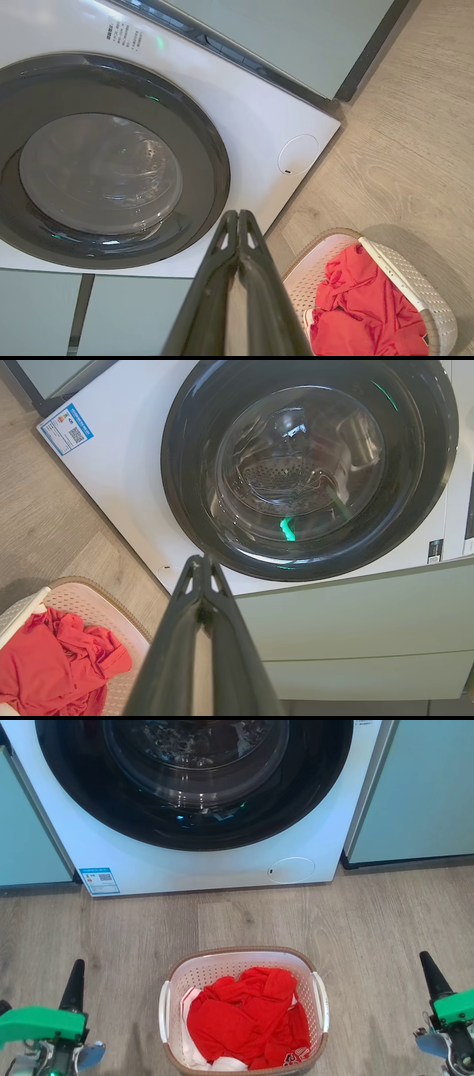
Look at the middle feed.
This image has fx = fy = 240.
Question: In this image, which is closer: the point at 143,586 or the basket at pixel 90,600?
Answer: basket at pixel 90,600

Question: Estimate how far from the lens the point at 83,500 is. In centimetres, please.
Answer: 55.7

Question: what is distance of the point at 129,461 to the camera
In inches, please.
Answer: 18.6

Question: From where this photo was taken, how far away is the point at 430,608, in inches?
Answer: 27.9

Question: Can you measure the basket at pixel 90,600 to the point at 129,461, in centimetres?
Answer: 27.9

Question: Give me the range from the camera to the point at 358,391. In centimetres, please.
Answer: 37.3

